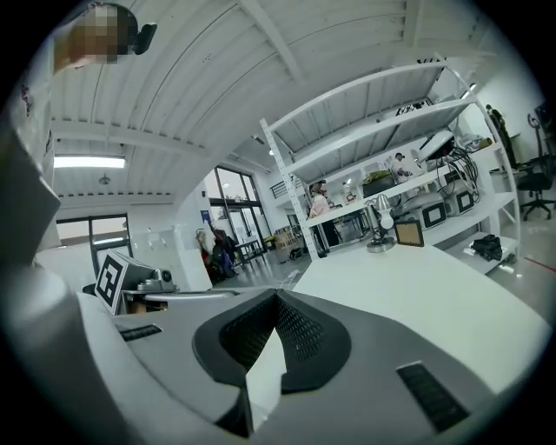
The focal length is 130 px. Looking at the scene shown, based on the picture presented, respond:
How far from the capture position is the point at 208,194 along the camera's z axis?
13.596 feet

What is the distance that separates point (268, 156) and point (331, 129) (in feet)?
16.437

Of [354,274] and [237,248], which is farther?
[237,248]

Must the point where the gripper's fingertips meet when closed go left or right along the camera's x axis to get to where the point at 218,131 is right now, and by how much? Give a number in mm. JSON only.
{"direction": "left", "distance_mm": 940}

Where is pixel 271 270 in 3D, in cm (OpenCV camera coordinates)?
(-12.8, 103.3, 267.3)

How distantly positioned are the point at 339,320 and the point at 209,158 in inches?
109.24

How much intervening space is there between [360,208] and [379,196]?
13.21 inches

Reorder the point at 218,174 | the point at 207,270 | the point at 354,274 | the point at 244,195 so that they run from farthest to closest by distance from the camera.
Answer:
the point at 244,195
the point at 218,174
the point at 207,270
the point at 354,274

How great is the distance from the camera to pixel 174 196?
9.589ft

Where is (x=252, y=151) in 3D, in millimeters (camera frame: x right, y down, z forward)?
(-1039, -2895, 5007)

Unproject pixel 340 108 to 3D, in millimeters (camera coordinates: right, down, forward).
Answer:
(548, -981, 860)

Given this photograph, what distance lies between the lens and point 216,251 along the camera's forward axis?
309.2 centimetres

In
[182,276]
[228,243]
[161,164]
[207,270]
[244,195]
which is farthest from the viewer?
[244,195]

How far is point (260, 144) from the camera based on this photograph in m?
4.750

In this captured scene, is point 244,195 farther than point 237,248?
Yes

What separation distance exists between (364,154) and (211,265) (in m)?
3.713

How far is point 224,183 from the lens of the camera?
4929 mm

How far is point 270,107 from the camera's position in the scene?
1.530 metres

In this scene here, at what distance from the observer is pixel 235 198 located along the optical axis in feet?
16.870

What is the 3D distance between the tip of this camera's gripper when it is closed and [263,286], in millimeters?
2073

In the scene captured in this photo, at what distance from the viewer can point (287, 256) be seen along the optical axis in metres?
3.390

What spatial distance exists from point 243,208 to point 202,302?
5494 millimetres

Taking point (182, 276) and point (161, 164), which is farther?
point (182, 276)

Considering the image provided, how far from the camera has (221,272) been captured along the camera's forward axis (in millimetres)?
3186

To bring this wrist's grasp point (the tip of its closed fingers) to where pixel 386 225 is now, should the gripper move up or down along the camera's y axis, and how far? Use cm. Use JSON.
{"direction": "up", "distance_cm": 3.9}

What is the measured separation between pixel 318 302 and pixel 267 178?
698.2 cm

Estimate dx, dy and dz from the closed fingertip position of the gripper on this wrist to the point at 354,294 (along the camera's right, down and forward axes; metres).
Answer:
(0.239, 0.167, 0.231)
